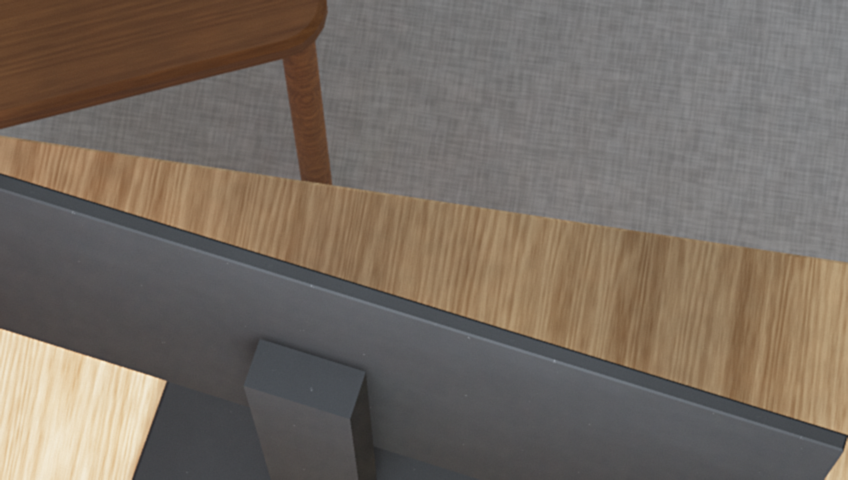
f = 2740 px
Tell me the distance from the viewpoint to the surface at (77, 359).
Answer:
1.64 meters
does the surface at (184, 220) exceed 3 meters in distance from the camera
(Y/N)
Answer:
N
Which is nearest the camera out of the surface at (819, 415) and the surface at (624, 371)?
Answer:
The surface at (624, 371)
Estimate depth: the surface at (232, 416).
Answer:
1.62 meters
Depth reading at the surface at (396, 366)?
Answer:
1.32 meters
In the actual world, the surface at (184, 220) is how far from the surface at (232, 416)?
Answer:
0.13 meters
